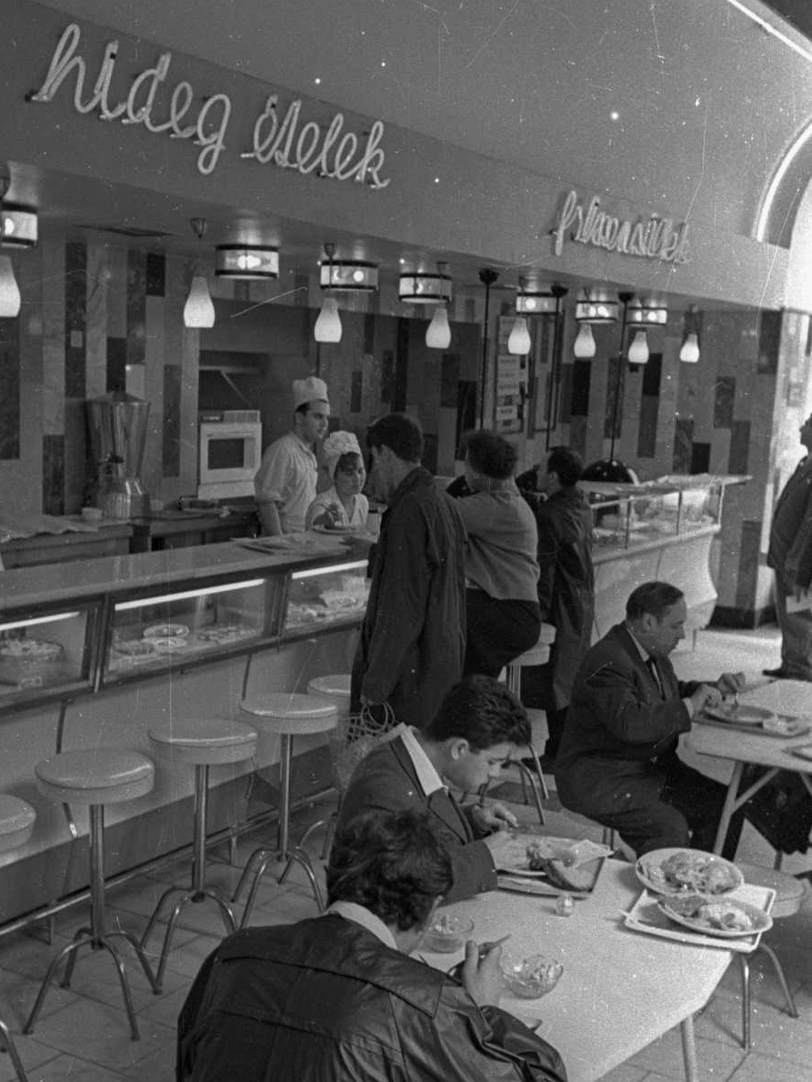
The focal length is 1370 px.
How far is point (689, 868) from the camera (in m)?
2.555
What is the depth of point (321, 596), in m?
4.582
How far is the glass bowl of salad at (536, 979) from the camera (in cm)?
205.9
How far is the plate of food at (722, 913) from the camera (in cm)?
235.0
